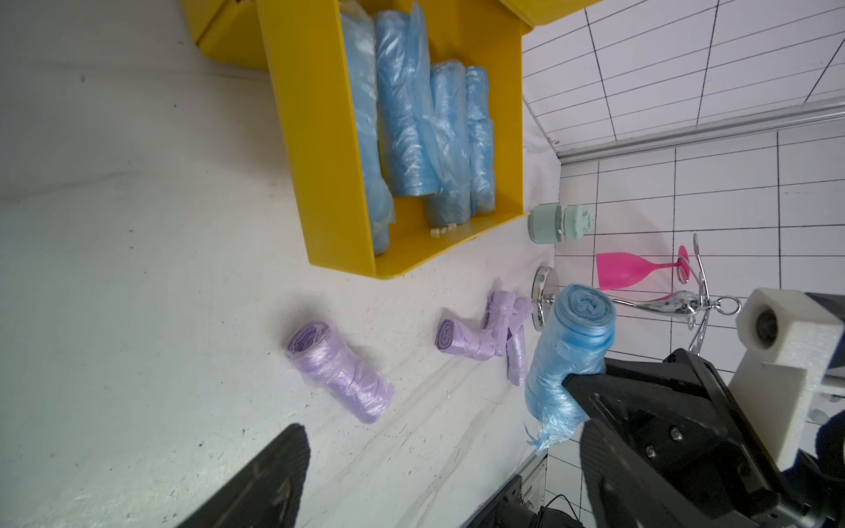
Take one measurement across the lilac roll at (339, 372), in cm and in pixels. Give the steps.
True size ≈ 10.6 cm
Opposite edges: (297, 330), (382, 414)
Size in pixels = √((382 − 297)² + (414 − 330)²) = 120 px
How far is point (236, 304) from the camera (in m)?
0.202
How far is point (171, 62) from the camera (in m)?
0.172
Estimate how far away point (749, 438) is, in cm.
17.1
